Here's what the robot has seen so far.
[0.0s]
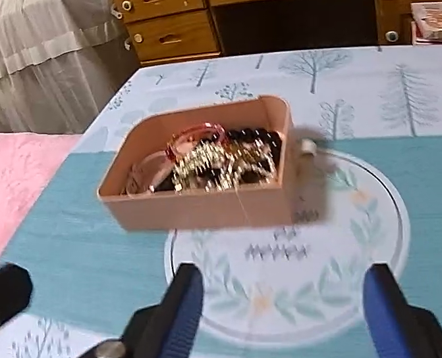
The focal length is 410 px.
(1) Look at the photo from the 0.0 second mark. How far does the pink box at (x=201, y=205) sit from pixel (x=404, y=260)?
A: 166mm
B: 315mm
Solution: A
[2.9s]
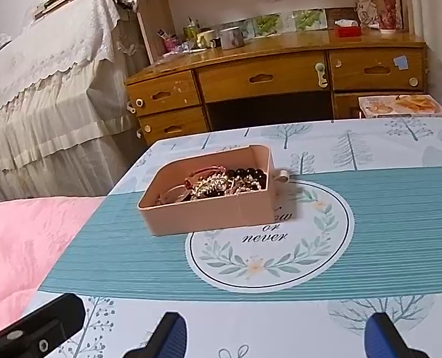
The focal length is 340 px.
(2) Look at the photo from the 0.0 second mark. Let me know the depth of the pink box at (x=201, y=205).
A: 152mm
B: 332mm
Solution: B
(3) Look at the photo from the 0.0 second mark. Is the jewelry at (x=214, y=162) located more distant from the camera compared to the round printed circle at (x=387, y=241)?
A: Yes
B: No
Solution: A
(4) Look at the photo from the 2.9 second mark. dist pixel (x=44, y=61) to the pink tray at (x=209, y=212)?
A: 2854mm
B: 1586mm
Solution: B
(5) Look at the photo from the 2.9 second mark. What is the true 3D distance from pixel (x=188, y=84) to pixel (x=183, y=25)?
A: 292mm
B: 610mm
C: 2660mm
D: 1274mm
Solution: B
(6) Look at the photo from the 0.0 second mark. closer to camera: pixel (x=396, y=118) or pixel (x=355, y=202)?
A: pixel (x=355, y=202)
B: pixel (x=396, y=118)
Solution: A
